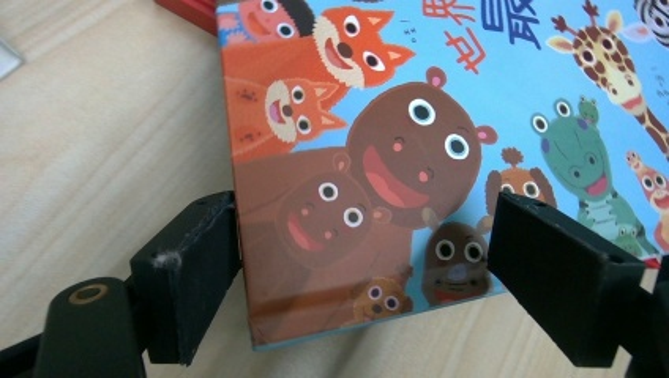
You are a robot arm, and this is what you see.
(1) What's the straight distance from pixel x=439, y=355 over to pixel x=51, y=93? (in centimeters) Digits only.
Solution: 16.4
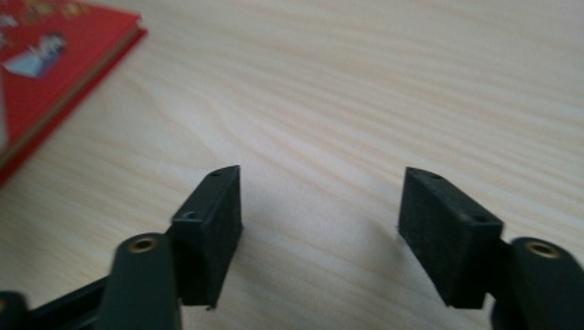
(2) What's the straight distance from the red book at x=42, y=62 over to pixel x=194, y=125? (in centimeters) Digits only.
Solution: 7.3
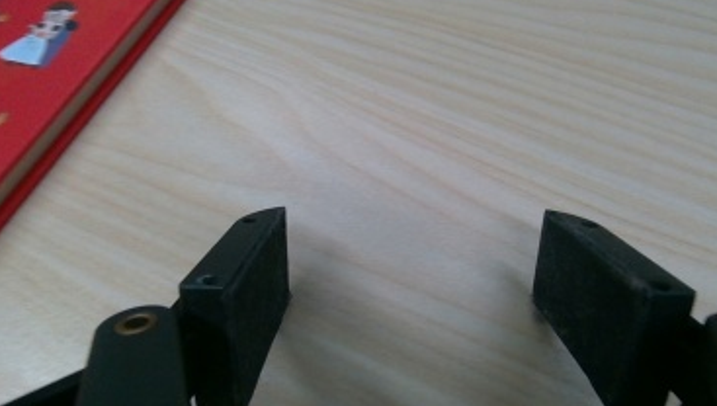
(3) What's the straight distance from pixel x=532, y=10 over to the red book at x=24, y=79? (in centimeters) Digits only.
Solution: 17.3
